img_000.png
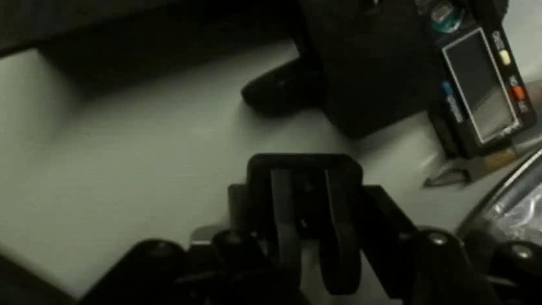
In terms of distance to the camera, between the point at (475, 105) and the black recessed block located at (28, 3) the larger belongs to the point at (475, 105).
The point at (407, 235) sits 0.137 m from the camera.
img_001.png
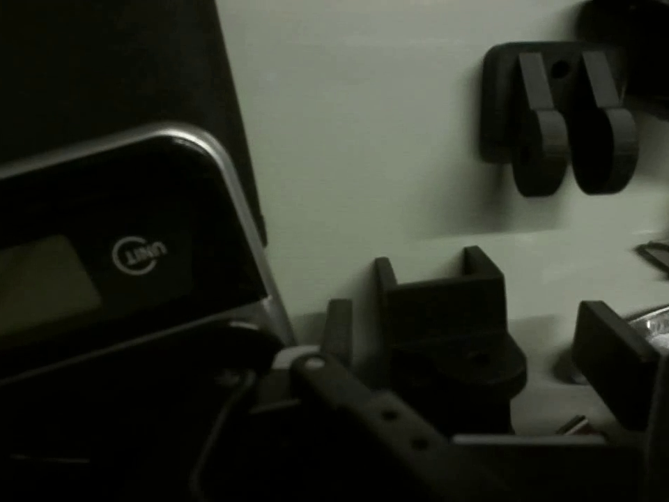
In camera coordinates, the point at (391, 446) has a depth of 0.084 m.
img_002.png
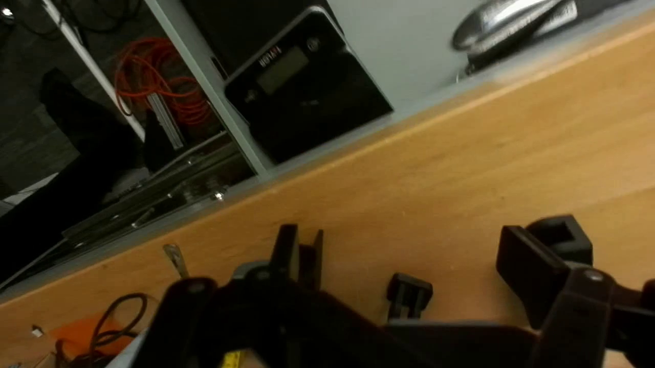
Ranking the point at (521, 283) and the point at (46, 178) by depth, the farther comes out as the point at (46, 178).
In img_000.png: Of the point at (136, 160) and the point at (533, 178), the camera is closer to the point at (136, 160).
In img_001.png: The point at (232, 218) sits 0.133 m from the camera.
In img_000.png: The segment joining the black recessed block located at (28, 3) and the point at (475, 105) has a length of 0.148 m.
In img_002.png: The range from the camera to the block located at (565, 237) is 0.278 m.
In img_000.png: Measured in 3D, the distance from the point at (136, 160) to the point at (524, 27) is 0.151 m.
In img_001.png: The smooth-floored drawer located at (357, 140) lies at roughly 0.158 m from the camera.
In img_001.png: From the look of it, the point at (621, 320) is 0.149 m from the camera.
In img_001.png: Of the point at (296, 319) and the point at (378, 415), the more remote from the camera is the point at (296, 319).
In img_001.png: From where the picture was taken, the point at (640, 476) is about 0.082 m away.
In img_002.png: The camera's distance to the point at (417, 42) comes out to 0.408 m.
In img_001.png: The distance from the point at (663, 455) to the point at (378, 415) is 0.048 m.
